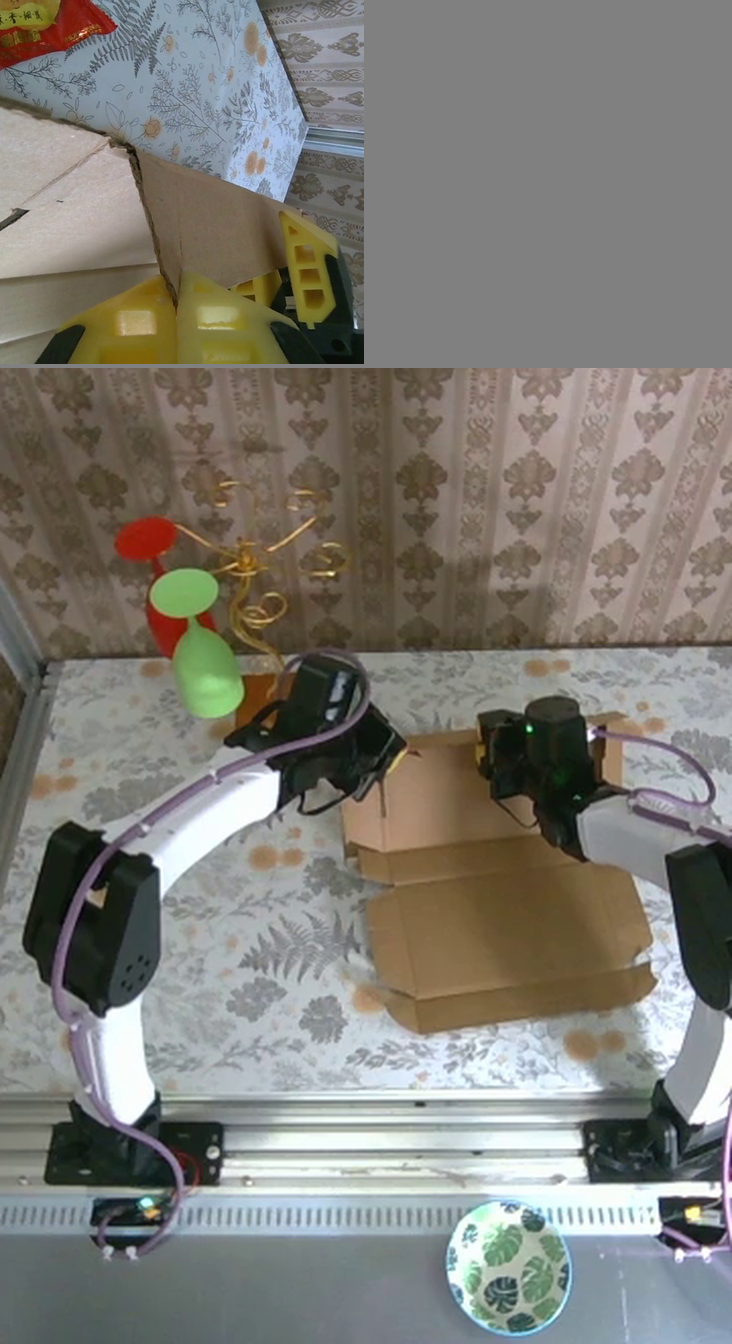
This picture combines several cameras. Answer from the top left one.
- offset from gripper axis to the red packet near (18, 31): 88 millimeters left, 76 millimeters up.
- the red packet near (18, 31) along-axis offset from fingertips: 115 millimeters.
